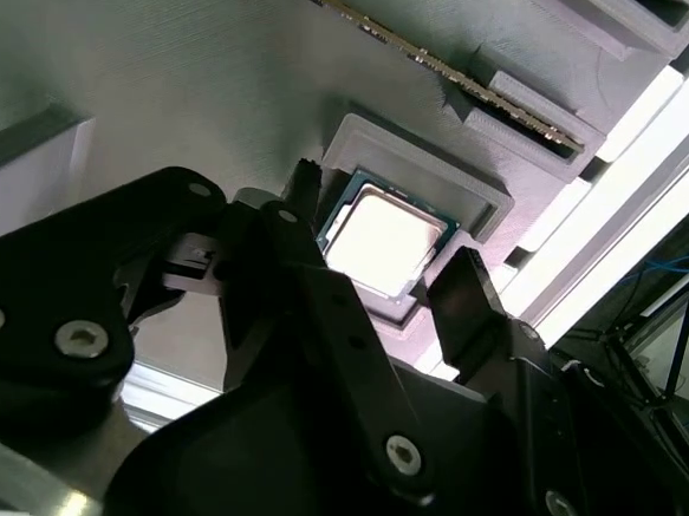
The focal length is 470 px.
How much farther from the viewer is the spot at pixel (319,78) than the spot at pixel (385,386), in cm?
In this image, the spot at pixel (319,78) is behind the spot at pixel (385,386) by roughly 6.1 centimetres.
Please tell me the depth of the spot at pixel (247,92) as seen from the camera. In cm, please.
The distance from the camera to the spot at pixel (247,92) is 13.8 centimetres.
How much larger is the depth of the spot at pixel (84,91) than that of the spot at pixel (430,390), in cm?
In this image, the spot at pixel (84,91) is behind the spot at pixel (430,390) by roughly 5.2 centimetres.
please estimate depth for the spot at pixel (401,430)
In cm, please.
The depth at the spot at pixel (401,430) is 6.7 centimetres.
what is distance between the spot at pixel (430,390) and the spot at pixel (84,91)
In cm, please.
distance from the spot at pixel (430,390) to the spot at pixel (84,91) is roughly 13.1 centimetres
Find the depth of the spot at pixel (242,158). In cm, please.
The spot at pixel (242,158) appears at a camera distance of 14.9 centimetres.
